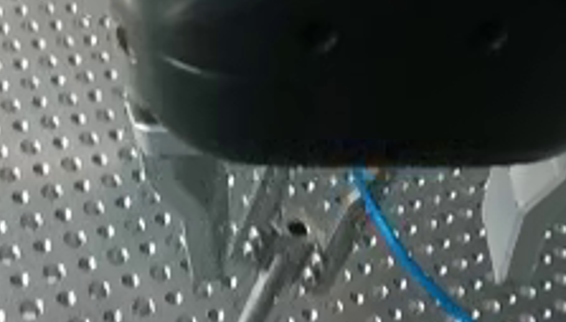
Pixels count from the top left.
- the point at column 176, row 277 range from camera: 0.341 m
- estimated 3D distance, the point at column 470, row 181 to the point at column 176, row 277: 0.197 m
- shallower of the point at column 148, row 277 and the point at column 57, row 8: The point at column 148, row 277
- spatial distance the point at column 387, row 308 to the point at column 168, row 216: 0.113 m
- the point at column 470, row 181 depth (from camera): 0.452 m
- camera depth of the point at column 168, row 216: 0.365 m
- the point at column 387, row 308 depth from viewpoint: 0.365 m
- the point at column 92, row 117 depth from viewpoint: 0.394 m
